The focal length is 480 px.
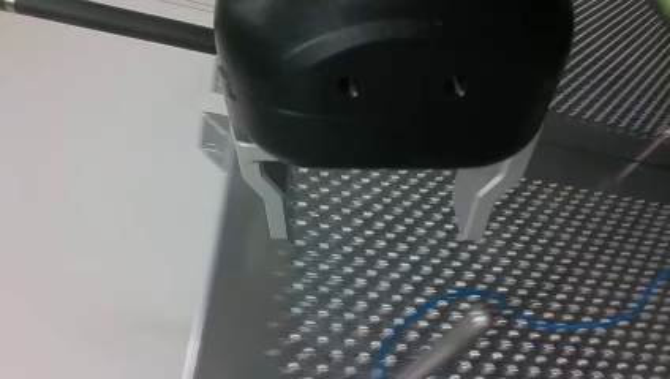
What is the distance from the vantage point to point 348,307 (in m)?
0.36

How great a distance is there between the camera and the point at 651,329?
0.44 metres

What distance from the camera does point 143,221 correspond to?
1.270 ft

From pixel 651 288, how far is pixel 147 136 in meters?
0.51

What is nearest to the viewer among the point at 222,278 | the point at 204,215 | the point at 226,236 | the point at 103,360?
the point at 103,360

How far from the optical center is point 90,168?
407 mm

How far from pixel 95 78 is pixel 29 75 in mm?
57

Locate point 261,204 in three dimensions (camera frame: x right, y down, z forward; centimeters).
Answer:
(-6.6, 0.0, 39.9)

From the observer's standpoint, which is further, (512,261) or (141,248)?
(512,261)

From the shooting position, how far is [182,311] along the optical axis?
0.35 meters

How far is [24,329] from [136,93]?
258mm

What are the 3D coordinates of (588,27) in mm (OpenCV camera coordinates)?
(421, -301, 818)

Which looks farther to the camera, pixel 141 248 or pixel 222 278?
pixel 141 248

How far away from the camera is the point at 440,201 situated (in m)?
0.46

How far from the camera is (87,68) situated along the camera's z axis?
19.05 inches

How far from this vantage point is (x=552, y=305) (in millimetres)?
425

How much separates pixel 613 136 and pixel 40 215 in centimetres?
64.4

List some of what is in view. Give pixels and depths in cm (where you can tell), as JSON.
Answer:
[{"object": "slim metal post", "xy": [462, 335], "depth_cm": 37.4}, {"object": "cable", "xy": [436, 302]}]
